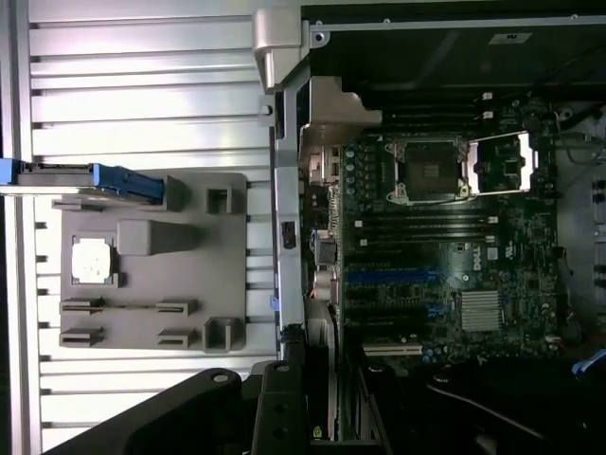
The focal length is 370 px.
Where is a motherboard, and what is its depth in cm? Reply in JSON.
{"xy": [447, 265], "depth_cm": 41.6}
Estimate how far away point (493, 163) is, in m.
0.41
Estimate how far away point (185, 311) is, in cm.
40.8
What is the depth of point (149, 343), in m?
0.43
